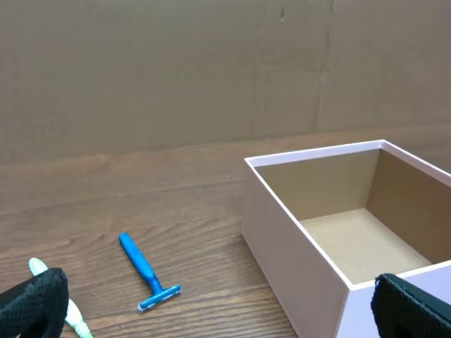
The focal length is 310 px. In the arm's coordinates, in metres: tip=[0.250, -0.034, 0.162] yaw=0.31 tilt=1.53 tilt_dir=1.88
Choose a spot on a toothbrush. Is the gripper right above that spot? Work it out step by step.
Toothbrush: pixel (75, 321)
Spot straight below the gripper: below the picture
Offset right in the picture ≈ -0.126 m
Offset up in the picture ≈ 0.106 m
Picture right, in the arm's axes = (cos(yaw), sin(yaw)) = (cos(0.31), sin(0.31)) = (0.952, 0.305)
Picture up, in the arm's axes = (-sin(yaw), cos(yaw)) = (-0.305, 0.952)
Move = offset right × picture right + offset up × picture up = -0.126 × (0.952, 0.305) + 0.106 × (-0.305, 0.952) = (-0.152, 0.062) m
Goal = tip + move = (0.250, -0.034) + (-0.152, 0.062) = (0.098, 0.028) m
Distance to move = √((-0.152)² + 0.062²) = 0.164 m
Lined up (within 0.02 m)? 0.164 ≥ 0.02, so no
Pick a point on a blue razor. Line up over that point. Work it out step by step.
Blue razor: pixel (162, 294)
Spot straight below the gripper: below the picture
Offset right in the picture ≈ -0.055 m
Offset up in the picture ≈ 0.136 m
Picture right, in the arm's axes = (cos(yaw), sin(yaw)) = (cos(0.31), sin(0.31)) = (0.952, 0.305)
Picture up, in the arm's axes = (-sin(yaw), cos(yaw)) = (-0.305, 0.952)
Move = offset right × picture right + offset up × picture up = -0.055 × (0.952, 0.305) + 0.136 × (-0.305, 0.952) = (-0.094, 0.113) m
Goal = tip + move = (0.250, -0.034) + (-0.094, 0.113) = (0.156, 0.079) m
Distance to move = √((-0.094)² + 0.113²) = 0.147 m
Lined up already (within 0.02 m)? 0.147 ≥ 0.02, so no
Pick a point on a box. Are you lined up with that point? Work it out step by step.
Box: pixel (359, 214)
Spot straight below the gripper: below the picture
Offset right in the picture ≈ 0.185 m
Offset up in the picture ≈ 0.276 m
Picture right, in the arm's axes = (cos(yaw), sin(yaw)) = (cos(0.31), sin(0.31)) = (0.952, 0.305)
Picture up, in the arm's axes = (-sin(yaw), cos(yaw)) = (-0.305, 0.952)
Move = offset right × picture right + offset up × picture up = 0.185 × (0.952, 0.305) + 0.276 × (-0.305, 0.952) = (0.092, 0.319) m
Goal = tip + move = (0.250, -0.034) + (0.092, 0.319) = (0.342, 0.285) m
Distance to move = √(0.092² + 0.319²) = 0.332 m
Lined up (within 0.02 m)? 0.332 ≥ 0.02, so no
